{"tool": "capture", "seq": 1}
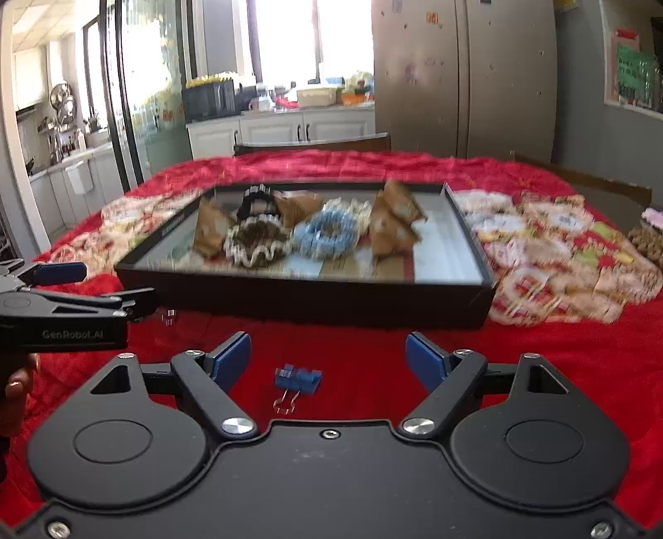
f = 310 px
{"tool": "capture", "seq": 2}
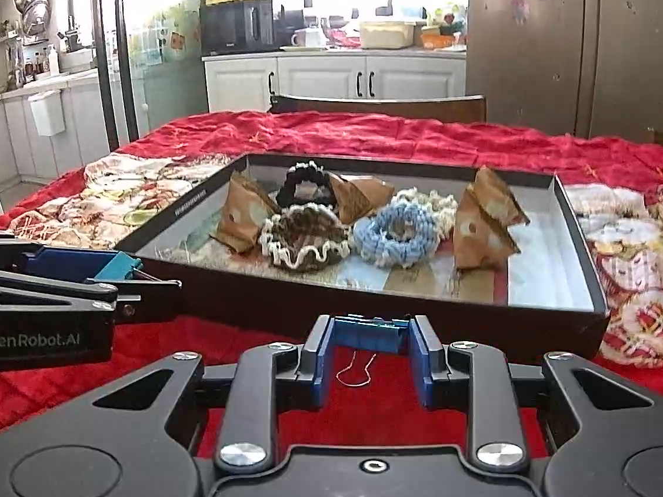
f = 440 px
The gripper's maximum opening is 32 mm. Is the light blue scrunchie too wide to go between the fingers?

Yes

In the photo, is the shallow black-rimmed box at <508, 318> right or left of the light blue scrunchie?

Right

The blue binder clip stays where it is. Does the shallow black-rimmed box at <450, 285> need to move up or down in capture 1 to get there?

Down

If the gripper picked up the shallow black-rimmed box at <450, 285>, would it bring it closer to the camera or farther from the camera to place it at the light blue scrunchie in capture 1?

Farther

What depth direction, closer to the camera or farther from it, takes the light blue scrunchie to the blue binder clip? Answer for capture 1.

Closer

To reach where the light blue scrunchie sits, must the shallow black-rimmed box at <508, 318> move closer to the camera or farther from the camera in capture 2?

Farther

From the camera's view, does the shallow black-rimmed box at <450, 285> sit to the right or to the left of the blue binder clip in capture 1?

Right

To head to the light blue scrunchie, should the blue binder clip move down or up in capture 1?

Up

